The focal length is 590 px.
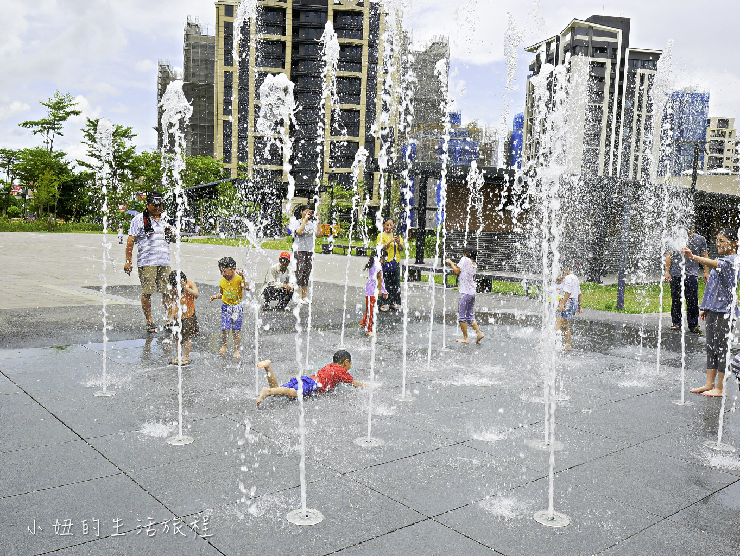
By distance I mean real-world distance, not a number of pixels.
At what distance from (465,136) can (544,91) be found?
34.4m

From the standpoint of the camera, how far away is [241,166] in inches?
2552

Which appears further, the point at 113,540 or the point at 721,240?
the point at 721,240

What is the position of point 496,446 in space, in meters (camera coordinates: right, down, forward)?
(0.89, 1.18, 4.12)

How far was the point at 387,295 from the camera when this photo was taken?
33.0 ft

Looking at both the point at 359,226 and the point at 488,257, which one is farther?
the point at 359,226

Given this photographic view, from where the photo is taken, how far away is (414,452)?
13.0 feet

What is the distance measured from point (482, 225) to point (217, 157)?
4915 centimetres

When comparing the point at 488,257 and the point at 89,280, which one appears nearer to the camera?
the point at 89,280

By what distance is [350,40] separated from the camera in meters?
64.8

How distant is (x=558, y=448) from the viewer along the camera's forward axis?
4.15m

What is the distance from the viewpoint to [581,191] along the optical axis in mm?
18031

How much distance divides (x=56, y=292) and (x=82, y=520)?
9.38m

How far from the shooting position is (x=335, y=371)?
538cm

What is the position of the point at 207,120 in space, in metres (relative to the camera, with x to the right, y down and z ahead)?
(-21.23, -20.48, 76.38)

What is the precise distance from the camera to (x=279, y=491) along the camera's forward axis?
330 centimetres

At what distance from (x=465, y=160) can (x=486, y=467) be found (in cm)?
4208

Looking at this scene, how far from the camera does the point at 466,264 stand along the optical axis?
7.87 m

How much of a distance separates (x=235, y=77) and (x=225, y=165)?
9.75 m

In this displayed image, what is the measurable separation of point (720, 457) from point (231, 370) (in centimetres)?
432

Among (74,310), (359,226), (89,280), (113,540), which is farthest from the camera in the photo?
(359,226)

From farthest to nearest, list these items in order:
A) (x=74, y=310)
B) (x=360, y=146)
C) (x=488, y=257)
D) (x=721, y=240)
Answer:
1. (x=360, y=146)
2. (x=488, y=257)
3. (x=74, y=310)
4. (x=721, y=240)

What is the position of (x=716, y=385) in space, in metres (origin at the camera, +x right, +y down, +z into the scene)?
(3.42, 1.06, 5.77)
